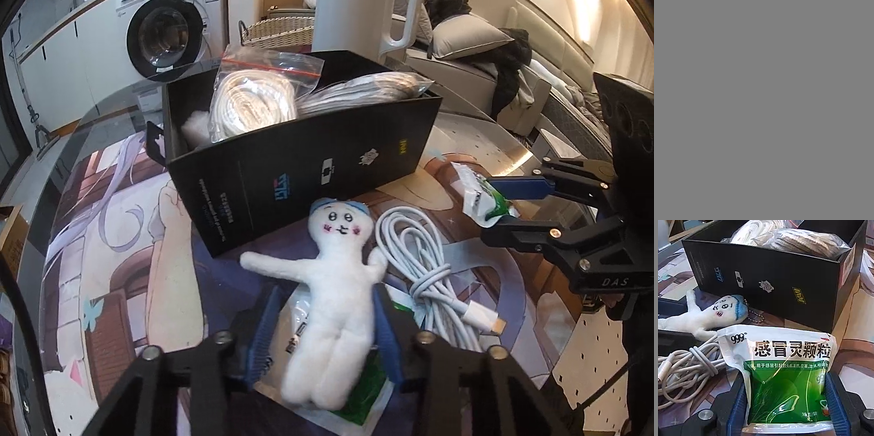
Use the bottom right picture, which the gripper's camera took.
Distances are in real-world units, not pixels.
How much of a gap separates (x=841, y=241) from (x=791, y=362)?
3.73 inches

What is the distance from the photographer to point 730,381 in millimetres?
161

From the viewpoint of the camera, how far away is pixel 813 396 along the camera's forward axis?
0.362 ft

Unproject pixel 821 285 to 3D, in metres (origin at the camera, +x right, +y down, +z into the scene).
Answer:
(0.041, -0.032, 0.146)

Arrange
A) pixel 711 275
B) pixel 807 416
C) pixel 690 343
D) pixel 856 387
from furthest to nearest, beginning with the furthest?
pixel 711 275
pixel 690 343
pixel 856 387
pixel 807 416

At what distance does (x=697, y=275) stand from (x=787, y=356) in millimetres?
174

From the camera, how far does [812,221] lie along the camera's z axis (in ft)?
0.713

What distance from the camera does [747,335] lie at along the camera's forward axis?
12.0 cm

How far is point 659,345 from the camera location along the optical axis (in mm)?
141

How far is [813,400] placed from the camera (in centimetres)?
11.0

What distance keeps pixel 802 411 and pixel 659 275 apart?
1.080ft

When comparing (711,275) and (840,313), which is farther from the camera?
(711,275)

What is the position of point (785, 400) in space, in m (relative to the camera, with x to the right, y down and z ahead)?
(0.010, 0.041, 0.109)

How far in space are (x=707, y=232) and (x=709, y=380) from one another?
0.175 metres

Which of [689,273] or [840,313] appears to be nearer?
[840,313]

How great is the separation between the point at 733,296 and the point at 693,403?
0.363 feet

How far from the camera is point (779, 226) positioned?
0.205 meters

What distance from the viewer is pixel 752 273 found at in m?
0.180

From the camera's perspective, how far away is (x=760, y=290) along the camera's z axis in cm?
19.0

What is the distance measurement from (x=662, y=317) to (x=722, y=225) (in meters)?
0.140

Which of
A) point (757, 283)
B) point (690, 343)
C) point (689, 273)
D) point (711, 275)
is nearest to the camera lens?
point (690, 343)

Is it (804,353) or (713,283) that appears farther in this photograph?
(713,283)

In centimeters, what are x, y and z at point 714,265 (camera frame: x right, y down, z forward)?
(-5.6, -6.6, 20.4)
